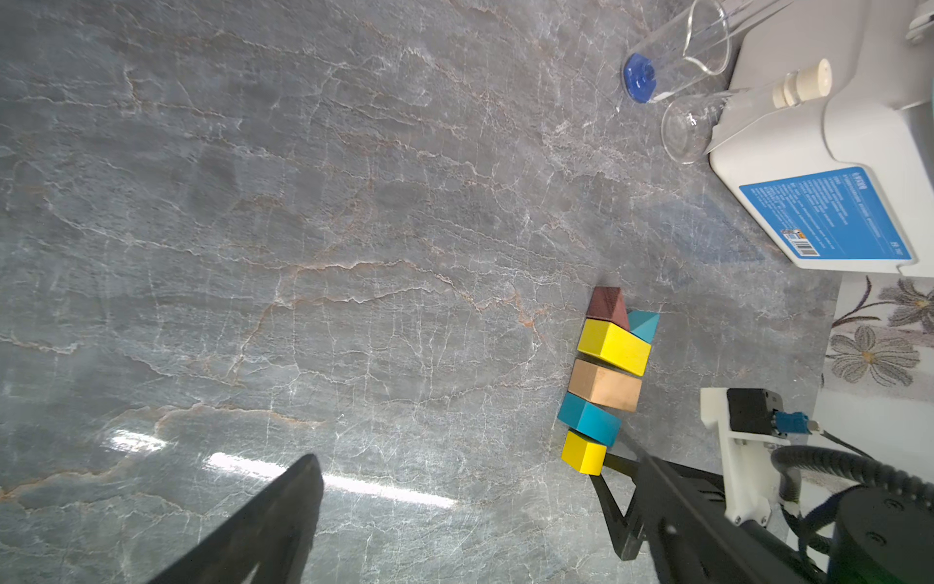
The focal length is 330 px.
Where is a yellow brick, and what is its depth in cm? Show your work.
Location: (608, 343)
Endpoints: (581, 331), (647, 358)
Size in the image = sqrt((647 - 581)^2 + (358 - 331)^2) = 71 px
True size ≈ 6.6 cm
Depth = focal length * true size / size in the image = 330 * 6.6 / 71 = 30.7 cm
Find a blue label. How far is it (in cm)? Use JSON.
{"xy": [825, 209], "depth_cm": 36.1}
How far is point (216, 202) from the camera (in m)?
0.180
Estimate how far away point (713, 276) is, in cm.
40.0
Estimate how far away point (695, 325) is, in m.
0.387
